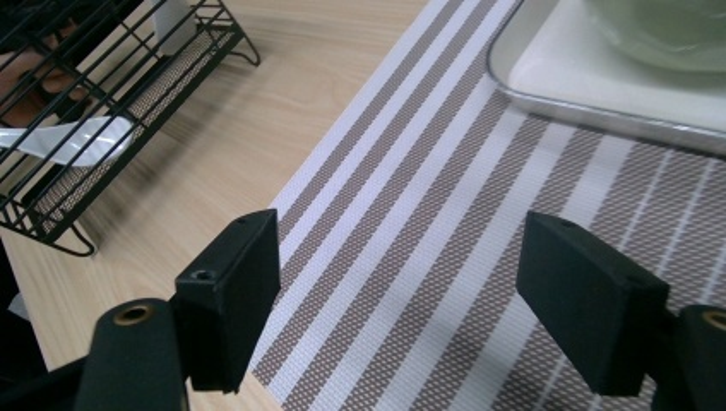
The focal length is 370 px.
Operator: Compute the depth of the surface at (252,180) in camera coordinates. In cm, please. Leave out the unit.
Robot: 23.7
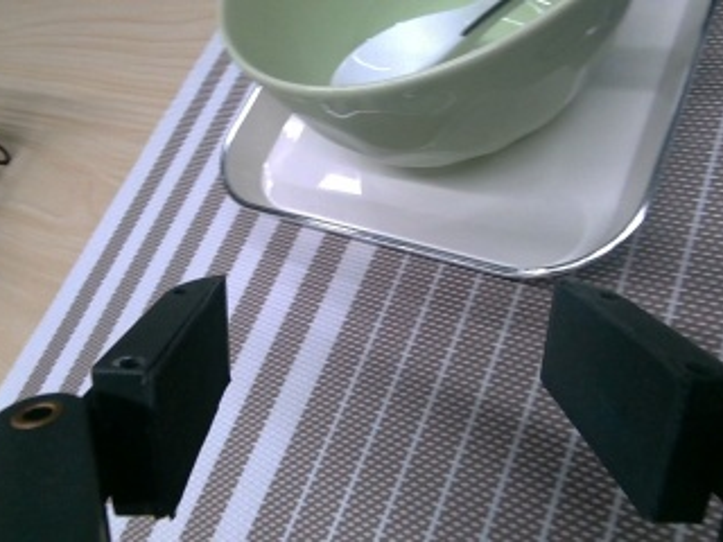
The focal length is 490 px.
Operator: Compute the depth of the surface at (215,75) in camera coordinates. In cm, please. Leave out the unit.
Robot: 25.3
